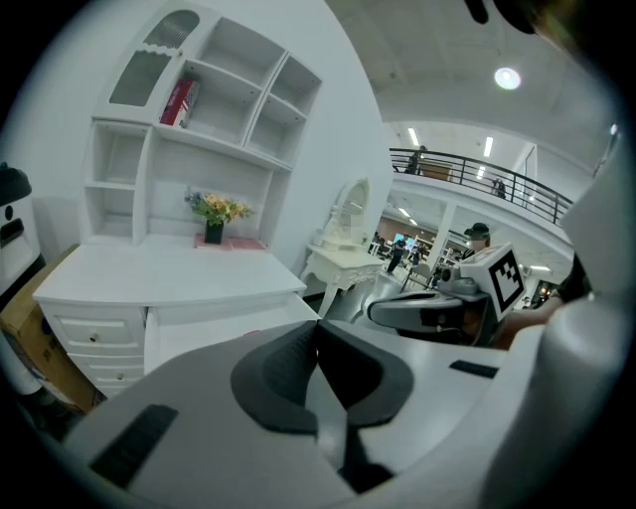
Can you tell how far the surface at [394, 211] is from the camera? Close to 506.6 centimeters.
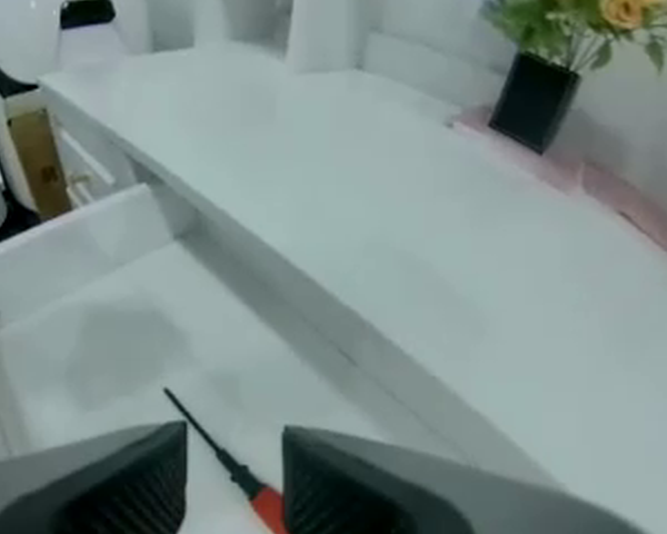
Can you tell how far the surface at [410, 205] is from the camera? Close to 29.6 centimeters.
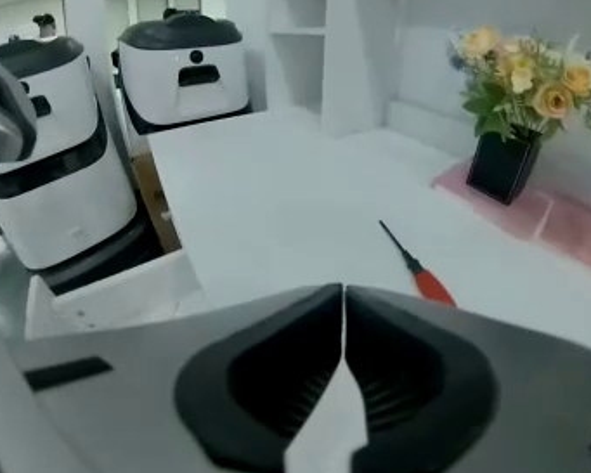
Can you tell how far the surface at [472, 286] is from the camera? Close to 27.7 centimeters.
